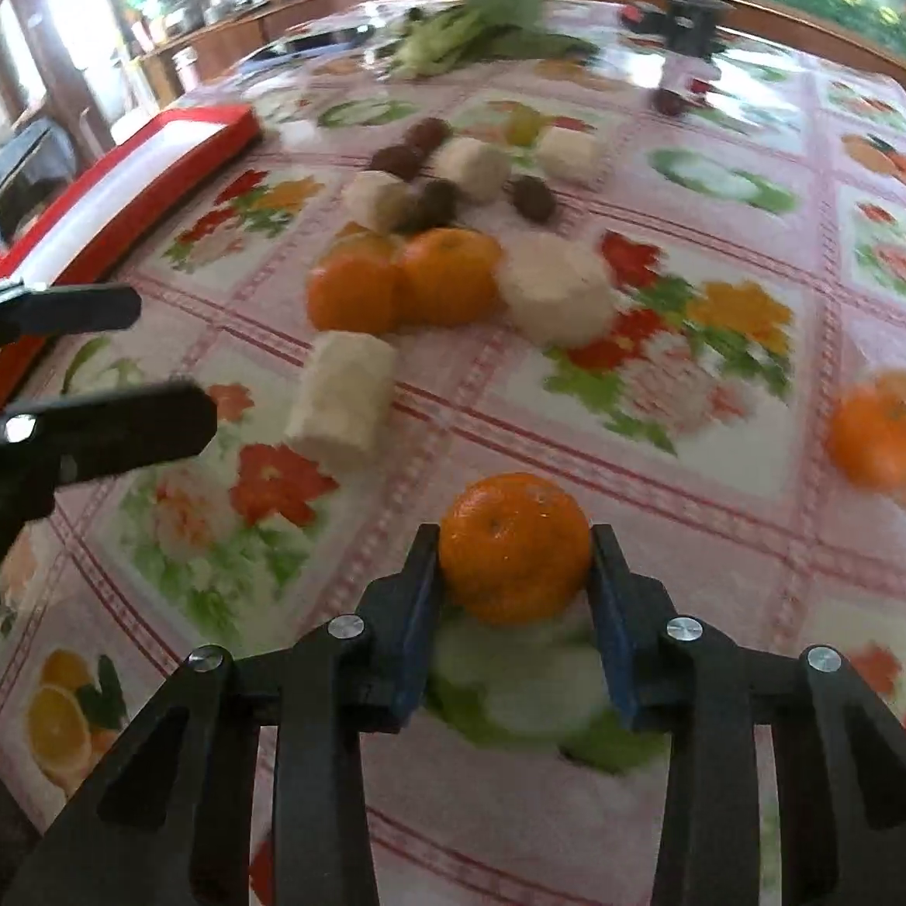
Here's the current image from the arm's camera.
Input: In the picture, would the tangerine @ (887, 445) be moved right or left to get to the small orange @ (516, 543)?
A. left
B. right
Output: A
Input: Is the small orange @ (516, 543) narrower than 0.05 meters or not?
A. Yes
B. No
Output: A
